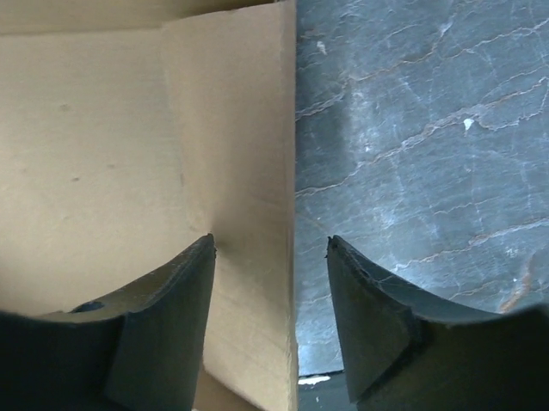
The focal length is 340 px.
- point (x=174, y=288) camera distance: 8.8 cm
- 3D distance between point (x=111, y=69) and point (x=57, y=231): 10.3 cm
- depth to point (x=490, y=88): 15.4 cm
- closest between point (x=258, y=130) and point (x=348, y=131): Point (x=258, y=130)
